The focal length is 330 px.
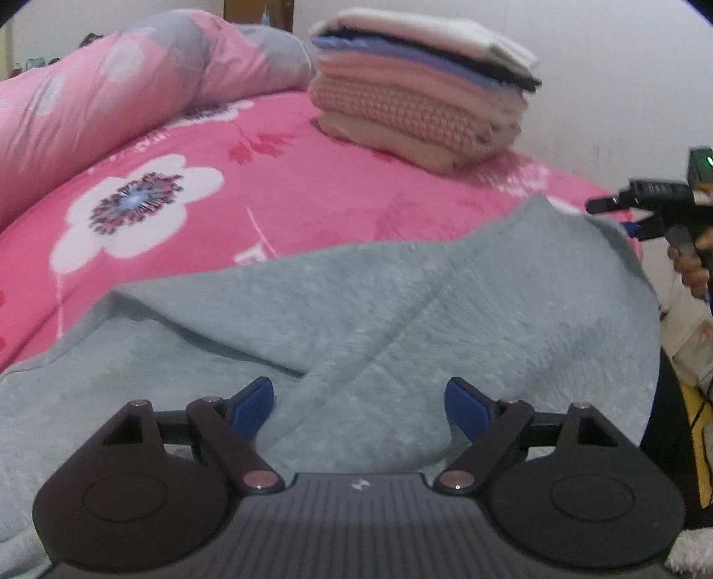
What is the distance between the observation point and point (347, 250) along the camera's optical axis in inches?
8.67

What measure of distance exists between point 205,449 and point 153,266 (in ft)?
0.76

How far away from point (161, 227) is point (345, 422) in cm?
27.7

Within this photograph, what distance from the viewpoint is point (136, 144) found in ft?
1.46

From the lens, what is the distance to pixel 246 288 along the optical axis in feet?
0.64

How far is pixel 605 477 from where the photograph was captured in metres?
0.05

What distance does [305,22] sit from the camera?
1348mm

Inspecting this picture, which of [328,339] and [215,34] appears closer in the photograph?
[328,339]

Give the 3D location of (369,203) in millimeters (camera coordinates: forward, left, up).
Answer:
(339, -11, 105)

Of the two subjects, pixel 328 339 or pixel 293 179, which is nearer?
pixel 328 339

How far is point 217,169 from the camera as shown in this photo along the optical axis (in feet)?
1.26

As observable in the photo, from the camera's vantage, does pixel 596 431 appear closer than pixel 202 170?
Yes

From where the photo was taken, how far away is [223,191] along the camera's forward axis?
1.113ft

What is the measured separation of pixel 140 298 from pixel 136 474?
162mm

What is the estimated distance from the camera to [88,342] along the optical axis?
16.6 cm

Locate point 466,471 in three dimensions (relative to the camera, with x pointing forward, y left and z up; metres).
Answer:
(0.061, -0.023, -0.036)

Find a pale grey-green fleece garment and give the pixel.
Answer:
(357, 312)

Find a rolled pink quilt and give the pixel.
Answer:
(112, 103)

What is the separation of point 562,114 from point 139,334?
142.3 centimetres

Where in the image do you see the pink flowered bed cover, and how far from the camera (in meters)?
[276, 187], 0.352 meters
